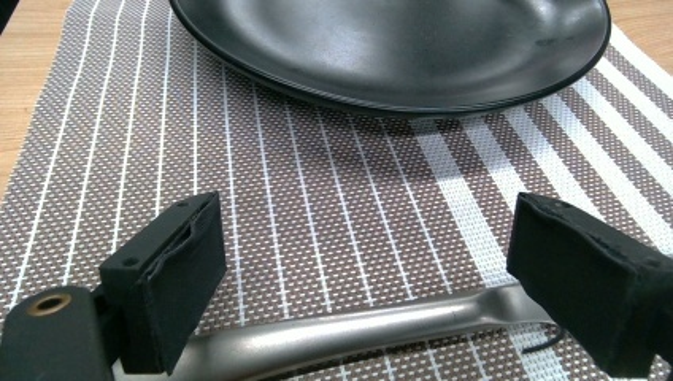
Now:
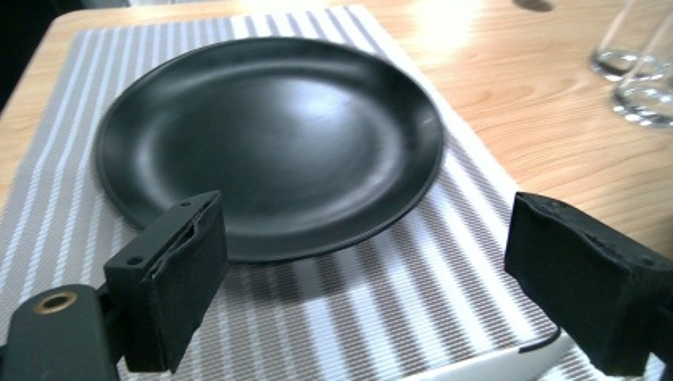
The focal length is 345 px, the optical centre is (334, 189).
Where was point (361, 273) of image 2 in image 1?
[505, 155]
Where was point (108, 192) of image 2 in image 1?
[197, 20]
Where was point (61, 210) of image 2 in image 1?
[125, 58]
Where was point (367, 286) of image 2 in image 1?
[515, 169]
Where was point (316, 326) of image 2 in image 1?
[456, 208]
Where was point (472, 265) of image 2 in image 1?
[641, 162]
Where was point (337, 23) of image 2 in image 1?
out of view
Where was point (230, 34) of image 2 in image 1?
out of view
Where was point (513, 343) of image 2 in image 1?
out of view
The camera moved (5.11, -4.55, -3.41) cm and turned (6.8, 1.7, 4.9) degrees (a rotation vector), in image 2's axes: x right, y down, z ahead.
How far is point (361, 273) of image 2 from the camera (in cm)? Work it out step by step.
Match in image 1: (505, 155)
Lens distortion: small
With the camera's turn undone = (505, 155) rotated by (-6.8, -1.7, -4.9) degrees = (490, 182)
Shift in x = 490 - 361 = 129 px
Pixels from centre = 490 - 334 = 156 px
Depth = (focal length × move right - pixels from centre × move ahead) / shift = (345 × 5.11 - 156 × (-3.41)) / 129 = (1762.95 - (-531.96)) / 129 = 2294.91 / 129 = 17.8 cm
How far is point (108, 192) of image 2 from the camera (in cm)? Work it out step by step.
Match in image 1: (197, 20)
Lens distortion: small
With the camera's turn undone = (197, 20) rotated by (-6.8, -1.7, -4.9) degrees = (180, 78)
Shift in y = 78 - 192 = -114 px
Pixels from centre = 78 - 189 = -111 px
Depth = (focal length × move down - pixels from centre × move ahead) / shift = (345 × (-4.55) - (-111) × (-3.41)) / (-114) = (-1569.75 - 378.51) / (-114) = -1948.26 / (-114) = 17.1 cm
